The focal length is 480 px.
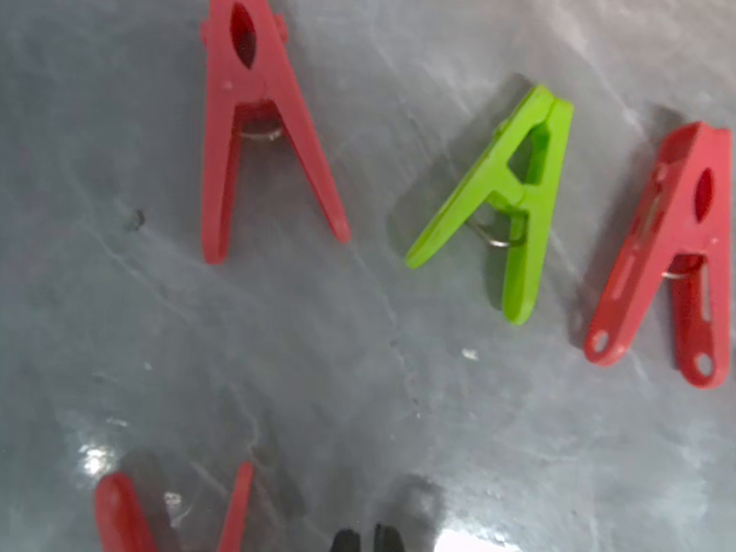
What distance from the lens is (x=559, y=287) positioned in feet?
0.380

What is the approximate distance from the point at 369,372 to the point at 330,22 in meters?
0.075

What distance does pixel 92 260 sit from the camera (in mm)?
103

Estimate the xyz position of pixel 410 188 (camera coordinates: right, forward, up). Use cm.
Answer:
(1.0, 11.1, 1.9)

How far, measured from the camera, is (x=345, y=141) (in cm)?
10.9

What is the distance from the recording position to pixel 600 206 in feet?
0.383

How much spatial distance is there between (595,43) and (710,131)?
1.29 inches

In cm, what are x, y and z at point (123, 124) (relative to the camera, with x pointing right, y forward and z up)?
(-5.2, 10.4, 3.0)

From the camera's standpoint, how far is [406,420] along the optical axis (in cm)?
11.1

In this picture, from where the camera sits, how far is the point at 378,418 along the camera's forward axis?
0.363 feet

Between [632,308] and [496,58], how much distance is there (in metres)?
0.063

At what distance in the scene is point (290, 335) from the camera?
108 mm

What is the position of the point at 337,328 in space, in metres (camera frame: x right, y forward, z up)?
(-0.007, 0.109, -0.011)

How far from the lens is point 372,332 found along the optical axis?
0.110 metres

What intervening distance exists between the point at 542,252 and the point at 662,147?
0.145 feet

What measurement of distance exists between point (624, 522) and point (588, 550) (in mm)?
11

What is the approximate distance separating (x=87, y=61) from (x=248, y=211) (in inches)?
1.74

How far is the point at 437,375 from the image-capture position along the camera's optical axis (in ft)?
0.368
